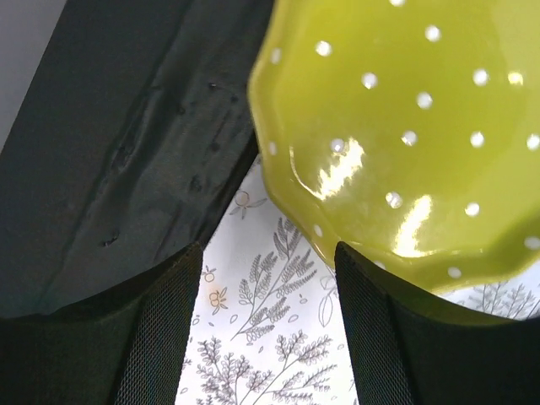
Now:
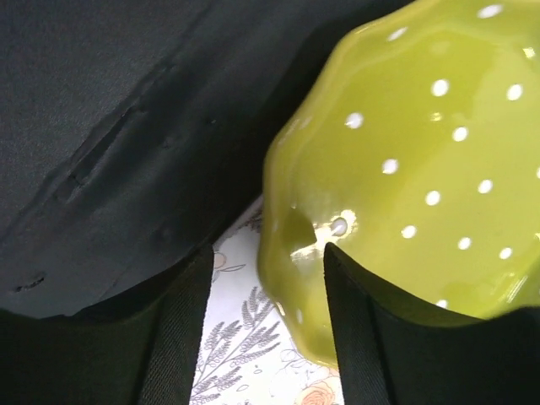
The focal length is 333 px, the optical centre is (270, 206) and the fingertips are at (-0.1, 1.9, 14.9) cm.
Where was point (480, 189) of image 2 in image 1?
[475, 78]
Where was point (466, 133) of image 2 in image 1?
[437, 29]
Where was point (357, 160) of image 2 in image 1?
[337, 82]
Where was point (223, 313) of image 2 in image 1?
[258, 246]
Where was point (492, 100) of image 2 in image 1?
out of view
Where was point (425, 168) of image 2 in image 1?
[407, 73]
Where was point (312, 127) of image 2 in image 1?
[285, 61]
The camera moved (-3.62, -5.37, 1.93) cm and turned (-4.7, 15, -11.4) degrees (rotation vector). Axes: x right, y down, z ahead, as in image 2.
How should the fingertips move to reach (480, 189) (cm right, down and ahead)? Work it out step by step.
In image 1: (475, 78)
Lens distortion: small
Corrected for the turn = (475, 78) rotated by (4.7, -15, 11.4) degrees = (394, 95)
Parallax in y = 95 - 189 = -94 px
Pixels from centre = 95 - 206 = -111 px
Depth = (focal length * move down - pixels from centre * move ahead) / parallax = (333 * (-5.37) - (-111) * 1.93) / (-94) = (-1788.21 - (-214.23)) / (-94) = -1573.98 / (-94) = 16.7 cm
Right of the camera: about 10.7 cm
Down from the camera: about -0.9 cm
Offset = (right, down, depth) - fingertips = (10.7, -0.9, 16.7) - (-0.1, 1.9, 14.9) = (10.8, -2.8, 1.8) cm
Would the fingertips close on that exact spot? no
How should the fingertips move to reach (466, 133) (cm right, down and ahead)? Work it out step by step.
In image 1: (437, 29)
Lens distortion: small
Corrected for the turn = (437, 29) rotated by (4.7, -15, 11.4) degrees = (375, 40)
Parallax in y = 40 - 133 = -93 px
Pixels from centre = 40 - 206 = -166 px
Depth = (focal length * move down - pixels from centre * move ahead) / parallax = (333 * (-5.37) - (-166) * 1.93) / (-93) = (-1788.21 - (-320.38)) / (-93) = -1467.83 / (-93) = 15.8 cm
Right of the camera = (x - centre x) * depth / focal length = (466 - 270) * 15.8 / 333 = 9.3 cm
Down from the camera = (y - centre y) * depth / focal length = (133 - 206) * 15.8 / 333 = -3.5 cm
Offset = (right, down, depth) - fingertips = (9.3, -3.5, 15.8) - (-0.1, 1.9, 14.9) = (9.4, -5.4, 0.9) cm
Would the fingertips close on that exact spot? no
